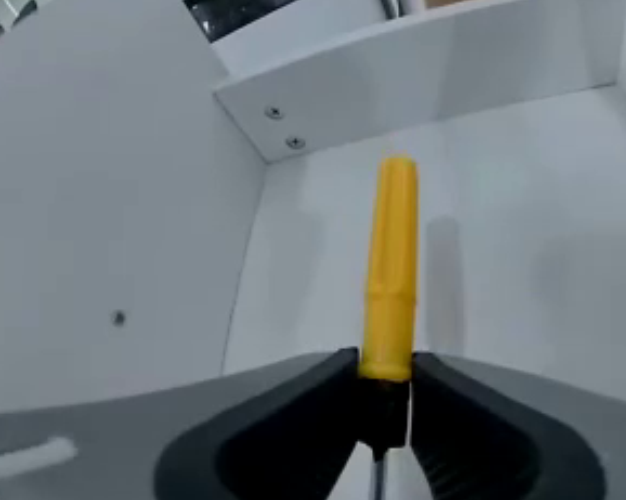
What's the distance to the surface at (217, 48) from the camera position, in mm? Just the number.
539
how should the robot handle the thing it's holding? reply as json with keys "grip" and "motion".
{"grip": "keep a steady, moderate hold so it doesn't tilt or slip", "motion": "move slowly and keep the free end clear of the panels"}
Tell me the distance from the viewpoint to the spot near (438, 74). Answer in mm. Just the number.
178
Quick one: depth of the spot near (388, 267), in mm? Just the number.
111
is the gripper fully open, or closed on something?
closed on something
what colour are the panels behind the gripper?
they're white, looking a bit grey in this light.
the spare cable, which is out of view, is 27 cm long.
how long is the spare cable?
27 cm
